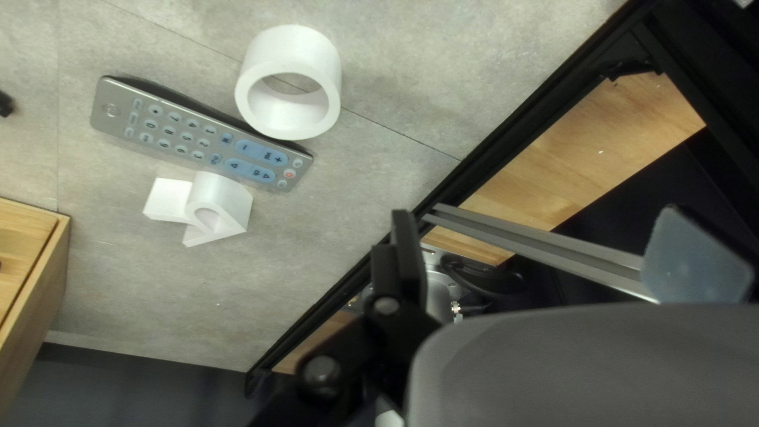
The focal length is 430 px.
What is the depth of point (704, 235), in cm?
13.0
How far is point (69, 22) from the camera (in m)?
0.267
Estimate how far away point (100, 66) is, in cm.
29.1
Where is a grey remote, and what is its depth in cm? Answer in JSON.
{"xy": [189, 141], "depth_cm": 31.3}
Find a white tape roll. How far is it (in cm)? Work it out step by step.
Position in the image: (289, 54)
Edge pixels: (285, 139), (291, 24)
Size in pixels = √((291 - 285)² + (139 - 24)²) = 115 px
Physical size ≈ 7.3 cm
Depth = focal length × physical size / size in pixels = 430 × 7.3 / 115 = 27.3 cm
